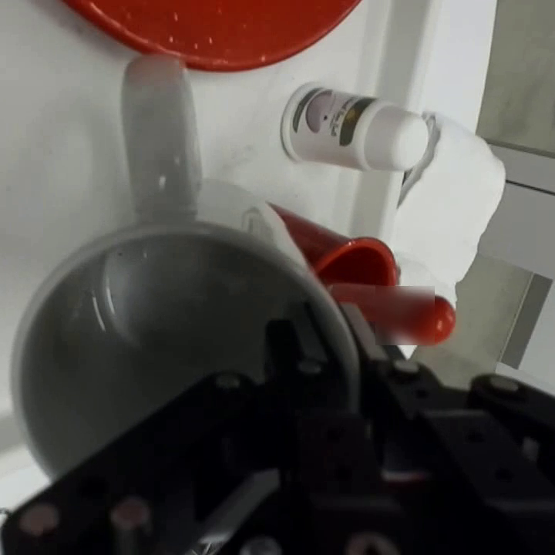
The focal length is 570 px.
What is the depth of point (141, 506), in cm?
8.8
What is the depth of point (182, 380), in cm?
20.0
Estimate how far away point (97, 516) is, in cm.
8.5
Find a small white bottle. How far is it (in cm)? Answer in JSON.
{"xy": [348, 129], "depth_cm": 28.3}
